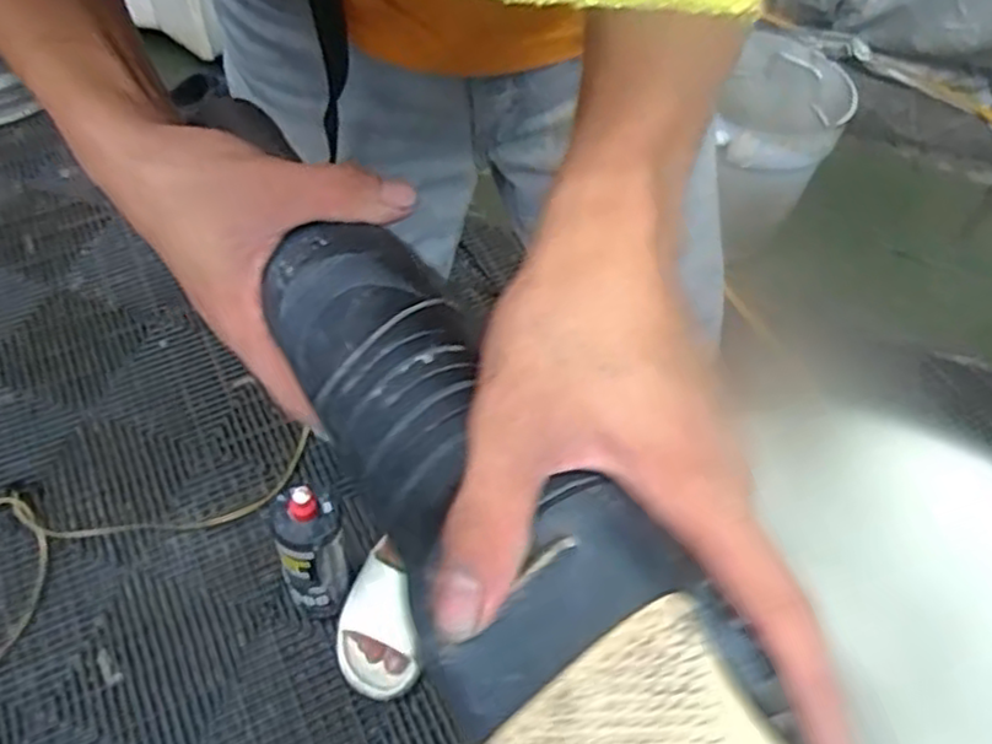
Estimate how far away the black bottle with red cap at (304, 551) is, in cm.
100.8
